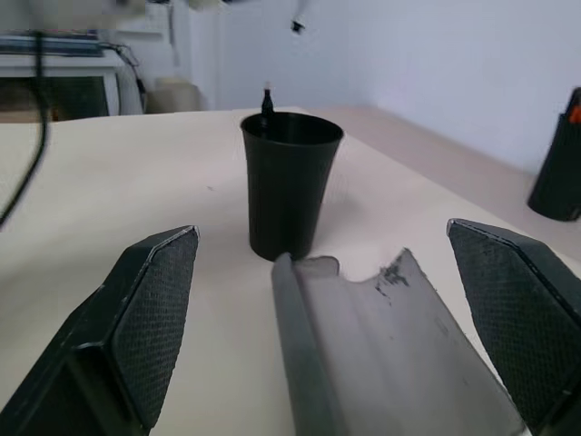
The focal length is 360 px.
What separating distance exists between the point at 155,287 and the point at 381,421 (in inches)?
6.92

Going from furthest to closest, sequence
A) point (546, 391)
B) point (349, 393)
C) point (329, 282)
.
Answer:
1. point (329, 282)
2. point (349, 393)
3. point (546, 391)

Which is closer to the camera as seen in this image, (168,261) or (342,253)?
(168,261)

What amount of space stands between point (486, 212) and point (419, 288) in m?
0.233

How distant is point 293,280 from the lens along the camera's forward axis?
0.245 m

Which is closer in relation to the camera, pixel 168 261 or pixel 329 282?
pixel 168 261

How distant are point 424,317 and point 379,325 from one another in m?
0.032

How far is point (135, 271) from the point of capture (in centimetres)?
6.7

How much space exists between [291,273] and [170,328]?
175 mm

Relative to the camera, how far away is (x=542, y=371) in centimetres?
6.4

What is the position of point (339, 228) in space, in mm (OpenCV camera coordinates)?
(53, 11, 363)

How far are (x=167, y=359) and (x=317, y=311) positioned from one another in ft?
0.637

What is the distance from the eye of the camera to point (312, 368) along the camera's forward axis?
193mm

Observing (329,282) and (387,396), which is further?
(329,282)

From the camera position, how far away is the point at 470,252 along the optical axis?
0.089 metres

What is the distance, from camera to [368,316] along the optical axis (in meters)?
0.261

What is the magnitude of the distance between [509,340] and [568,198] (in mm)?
454

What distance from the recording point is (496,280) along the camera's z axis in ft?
0.256

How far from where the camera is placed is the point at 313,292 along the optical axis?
27.2cm

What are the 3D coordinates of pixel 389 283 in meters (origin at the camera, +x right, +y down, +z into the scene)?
(0.080, 0.052, 0.279)

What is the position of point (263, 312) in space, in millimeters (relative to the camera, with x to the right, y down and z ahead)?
(-17, 70, 262)

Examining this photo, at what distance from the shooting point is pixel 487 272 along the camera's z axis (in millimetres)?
82

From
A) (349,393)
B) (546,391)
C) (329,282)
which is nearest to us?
(546,391)
